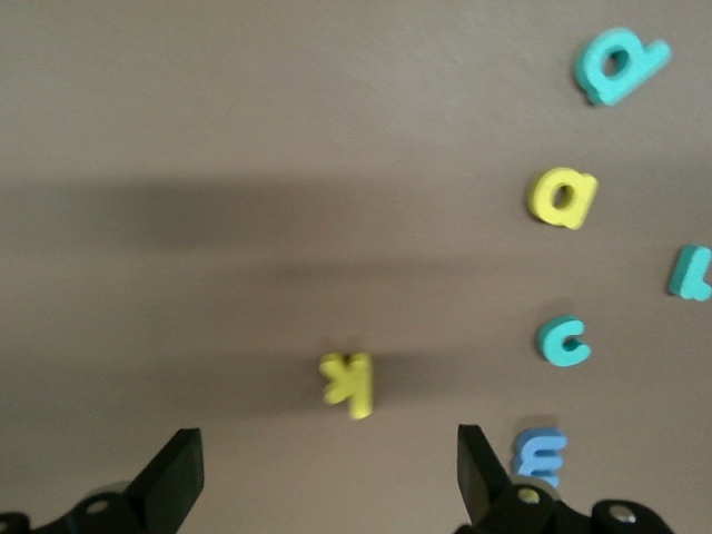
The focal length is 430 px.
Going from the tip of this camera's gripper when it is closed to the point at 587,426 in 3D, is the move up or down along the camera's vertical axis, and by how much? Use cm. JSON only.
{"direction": "down", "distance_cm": 2.2}

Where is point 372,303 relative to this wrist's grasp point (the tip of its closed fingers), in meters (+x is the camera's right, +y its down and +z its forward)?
(0.016, -0.047, 0.041)

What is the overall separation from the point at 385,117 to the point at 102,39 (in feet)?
0.375

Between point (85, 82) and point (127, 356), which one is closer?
point (85, 82)

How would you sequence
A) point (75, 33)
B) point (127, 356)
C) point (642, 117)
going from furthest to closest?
point (127, 356), point (642, 117), point (75, 33)

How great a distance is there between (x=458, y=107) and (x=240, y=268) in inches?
4.66

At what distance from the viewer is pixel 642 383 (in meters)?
0.227

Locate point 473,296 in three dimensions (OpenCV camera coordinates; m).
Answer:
(0.055, 0.012, 0.207)

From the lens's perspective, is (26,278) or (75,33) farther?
(26,278)

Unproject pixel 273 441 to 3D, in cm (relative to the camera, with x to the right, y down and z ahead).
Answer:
(-4.6, 8.9, 22.6)

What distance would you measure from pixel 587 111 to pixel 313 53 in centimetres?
11.9

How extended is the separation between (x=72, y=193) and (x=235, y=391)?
11.6 centimetres

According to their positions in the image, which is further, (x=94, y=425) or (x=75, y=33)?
(x=94, y=425)

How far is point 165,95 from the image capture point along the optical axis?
0.173 meters

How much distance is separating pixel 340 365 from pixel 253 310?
49 millimetres

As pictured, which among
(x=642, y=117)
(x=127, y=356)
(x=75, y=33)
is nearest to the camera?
(x=75, y=33)

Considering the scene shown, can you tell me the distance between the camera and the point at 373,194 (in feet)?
0.622

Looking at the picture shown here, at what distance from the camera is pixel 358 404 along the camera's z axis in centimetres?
21.4

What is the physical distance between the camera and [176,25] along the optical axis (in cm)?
16.6

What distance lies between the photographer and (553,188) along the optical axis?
18.8cm

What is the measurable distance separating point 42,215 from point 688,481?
14.36 inches

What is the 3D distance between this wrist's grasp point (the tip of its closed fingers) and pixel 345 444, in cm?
7.2

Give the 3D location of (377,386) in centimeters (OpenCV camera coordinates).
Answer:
(0.9, 5.8, 21.9)

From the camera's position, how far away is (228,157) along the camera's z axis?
0.596ft

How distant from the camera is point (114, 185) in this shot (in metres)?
0.183

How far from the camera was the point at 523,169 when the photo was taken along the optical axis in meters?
0.190

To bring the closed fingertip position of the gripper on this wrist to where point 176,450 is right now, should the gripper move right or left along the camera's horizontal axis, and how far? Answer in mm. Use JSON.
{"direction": "left", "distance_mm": 46}
